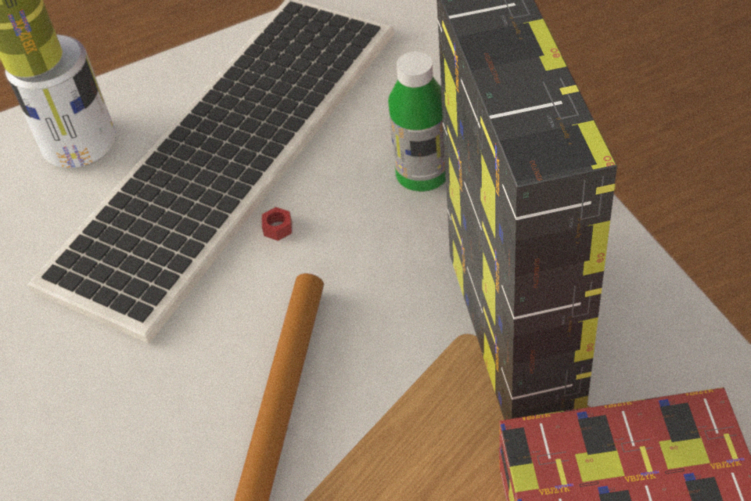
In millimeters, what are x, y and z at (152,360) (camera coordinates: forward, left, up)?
(891, 185, -91)

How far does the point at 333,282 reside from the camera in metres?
0.93

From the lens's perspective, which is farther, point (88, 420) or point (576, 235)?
point (88, 420)

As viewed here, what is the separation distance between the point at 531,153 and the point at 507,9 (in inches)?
5.19

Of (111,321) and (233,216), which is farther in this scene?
(233,216)

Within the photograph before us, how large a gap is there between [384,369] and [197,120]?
338 millimetres

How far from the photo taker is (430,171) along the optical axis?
0.97 metres

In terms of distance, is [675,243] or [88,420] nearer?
[88,420]

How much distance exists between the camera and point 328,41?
1.11m

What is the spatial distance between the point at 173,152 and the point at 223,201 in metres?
0.09

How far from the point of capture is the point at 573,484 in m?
0.71

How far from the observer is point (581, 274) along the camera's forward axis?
2.204 feet

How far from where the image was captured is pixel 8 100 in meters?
2.44

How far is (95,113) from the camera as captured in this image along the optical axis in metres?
1.01

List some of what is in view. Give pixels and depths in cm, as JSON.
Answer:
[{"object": "can", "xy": [66, 109], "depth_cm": 98.5}, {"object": "nut", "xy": [274, 218], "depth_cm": 97.2}]

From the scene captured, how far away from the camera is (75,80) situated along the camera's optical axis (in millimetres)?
973

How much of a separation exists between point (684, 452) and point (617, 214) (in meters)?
0.28

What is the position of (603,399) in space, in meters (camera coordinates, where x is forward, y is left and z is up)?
(0.831, -0.176, -0.115)
